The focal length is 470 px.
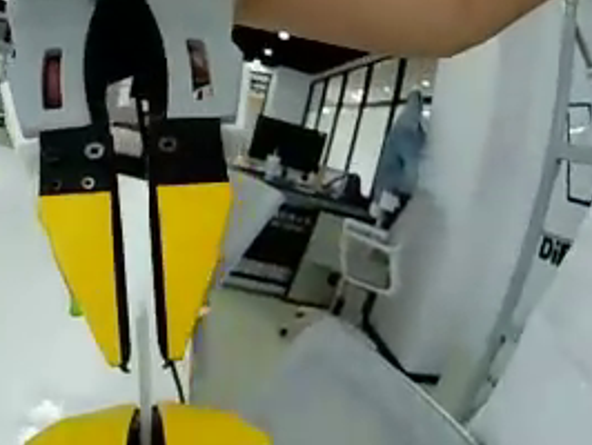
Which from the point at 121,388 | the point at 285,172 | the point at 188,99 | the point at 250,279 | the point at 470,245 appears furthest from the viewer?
the point at 285,172

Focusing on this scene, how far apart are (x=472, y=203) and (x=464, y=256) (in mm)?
268

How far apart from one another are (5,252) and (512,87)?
2.307 meters

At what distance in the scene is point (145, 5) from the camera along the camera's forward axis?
0.144m

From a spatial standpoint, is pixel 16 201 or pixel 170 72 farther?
pixel 16 201

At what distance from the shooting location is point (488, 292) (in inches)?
80.64

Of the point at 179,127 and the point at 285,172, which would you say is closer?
the point at 179,127

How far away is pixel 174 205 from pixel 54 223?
3.2cm

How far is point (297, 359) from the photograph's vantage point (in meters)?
0.345

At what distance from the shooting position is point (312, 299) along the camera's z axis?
3221mm

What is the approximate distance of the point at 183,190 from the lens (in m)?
0.119

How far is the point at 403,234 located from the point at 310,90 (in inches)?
118.42

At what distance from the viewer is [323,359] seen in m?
0.329

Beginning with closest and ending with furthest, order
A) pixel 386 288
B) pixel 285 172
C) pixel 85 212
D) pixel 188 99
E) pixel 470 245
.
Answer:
pixel 85 212 → pixel 188 99 → pixel 470 245 → pixel 386 288 → pixel 285 172

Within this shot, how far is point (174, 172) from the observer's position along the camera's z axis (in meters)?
0.120

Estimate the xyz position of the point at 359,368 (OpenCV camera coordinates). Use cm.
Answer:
(4.7, 9.6, 30.6)

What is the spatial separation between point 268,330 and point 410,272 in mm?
876

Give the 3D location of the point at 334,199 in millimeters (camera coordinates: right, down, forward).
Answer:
(269, -155, 3194)

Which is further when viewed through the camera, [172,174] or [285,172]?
[285,172]

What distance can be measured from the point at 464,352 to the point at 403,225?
3.160 ft

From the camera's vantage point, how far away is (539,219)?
187.2cm

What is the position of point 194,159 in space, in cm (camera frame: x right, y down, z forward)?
(-2.7, -1.7, 12.4)

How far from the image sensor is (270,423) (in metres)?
0.317
